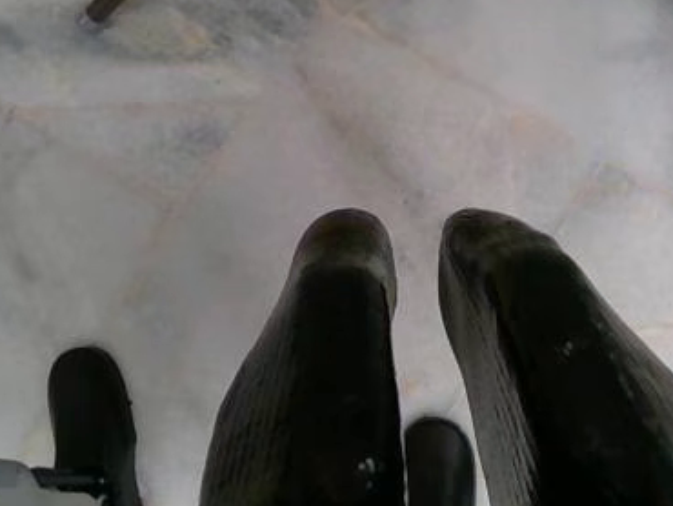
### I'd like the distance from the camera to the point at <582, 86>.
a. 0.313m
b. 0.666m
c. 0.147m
b

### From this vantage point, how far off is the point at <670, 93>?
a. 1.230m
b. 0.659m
b

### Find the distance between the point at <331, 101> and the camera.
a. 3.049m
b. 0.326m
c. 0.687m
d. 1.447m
c

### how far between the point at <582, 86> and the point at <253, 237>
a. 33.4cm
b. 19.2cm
a

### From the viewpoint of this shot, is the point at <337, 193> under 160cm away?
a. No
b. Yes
b

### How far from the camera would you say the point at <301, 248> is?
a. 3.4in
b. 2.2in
a

